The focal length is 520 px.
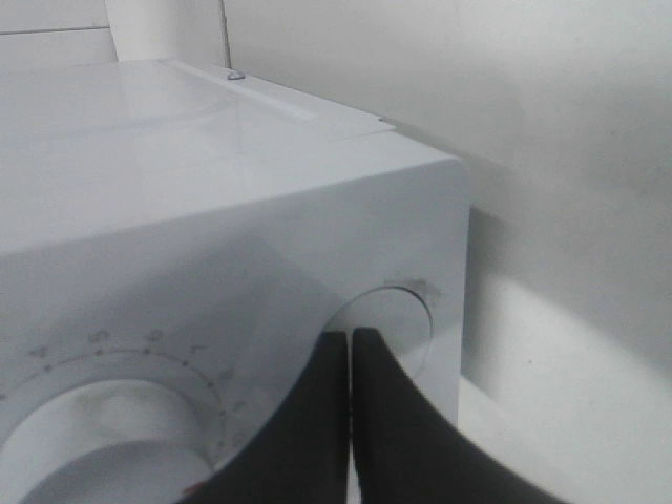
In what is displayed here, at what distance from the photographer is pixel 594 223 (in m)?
0.114

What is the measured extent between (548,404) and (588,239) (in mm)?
46

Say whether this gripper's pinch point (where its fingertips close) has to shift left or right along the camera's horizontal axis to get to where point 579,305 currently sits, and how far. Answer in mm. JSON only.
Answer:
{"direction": "right", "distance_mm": 55}

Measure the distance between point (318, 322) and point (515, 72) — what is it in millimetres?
76

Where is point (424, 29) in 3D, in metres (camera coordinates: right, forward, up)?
(0.026, 0.156, 0.060)

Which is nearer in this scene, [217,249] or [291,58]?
[217,249]

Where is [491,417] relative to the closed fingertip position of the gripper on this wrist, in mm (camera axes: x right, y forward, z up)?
(46, 36, -23)

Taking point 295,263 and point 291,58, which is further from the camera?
point 291,58

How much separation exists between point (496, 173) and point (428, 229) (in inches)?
1.14

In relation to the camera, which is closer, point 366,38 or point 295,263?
point 295,263

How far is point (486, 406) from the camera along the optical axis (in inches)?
6.21

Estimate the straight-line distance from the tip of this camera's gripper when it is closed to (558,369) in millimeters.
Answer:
55

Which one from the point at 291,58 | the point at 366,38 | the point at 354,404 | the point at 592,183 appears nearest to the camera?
the point at 354,404

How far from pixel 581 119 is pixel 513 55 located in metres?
0.025

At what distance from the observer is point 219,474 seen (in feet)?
0.214

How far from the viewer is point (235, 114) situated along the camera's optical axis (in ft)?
0.582

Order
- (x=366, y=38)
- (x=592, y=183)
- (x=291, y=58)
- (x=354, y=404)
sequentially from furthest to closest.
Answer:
(x=291, y=58) > (x=366, y=38) > (x=592, y=183) > (x=354, y=404)

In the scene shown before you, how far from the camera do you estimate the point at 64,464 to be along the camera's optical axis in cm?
8.4

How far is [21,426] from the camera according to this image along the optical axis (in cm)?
9.0

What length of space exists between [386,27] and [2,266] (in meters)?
0.134

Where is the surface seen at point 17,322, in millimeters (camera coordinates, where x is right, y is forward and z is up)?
(-53, 88, -15)

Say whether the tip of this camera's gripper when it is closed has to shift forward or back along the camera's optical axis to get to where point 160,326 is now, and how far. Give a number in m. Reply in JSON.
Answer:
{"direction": "back", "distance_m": 0.022}

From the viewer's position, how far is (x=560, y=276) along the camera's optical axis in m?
0.125

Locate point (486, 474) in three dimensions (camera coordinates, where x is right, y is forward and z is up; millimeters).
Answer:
(19, 68, -31)

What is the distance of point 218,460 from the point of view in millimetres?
112

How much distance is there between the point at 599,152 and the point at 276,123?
0.309 feet

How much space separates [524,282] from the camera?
0.136 meters
